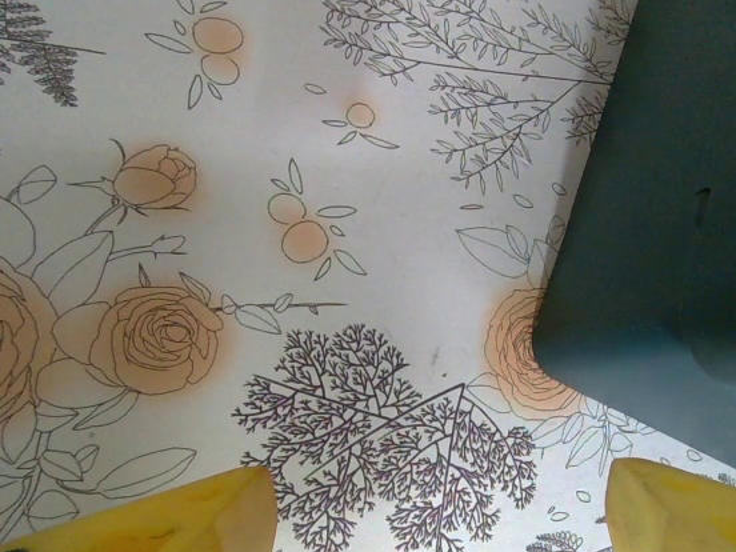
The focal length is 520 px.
Moving straight along its axis, the tool tip reaches the level of the blue swirl-painted tin box at pixel (698, 312) after 1.6 cm.
In the photo, the blue swirl-painted tin box at pixel (698, 312) is found to the right of the gripper.
As shown by the wrist cam, the gripper reaches the blue swirl-painted tin box at pixel (698, 312) in aim by moving up.
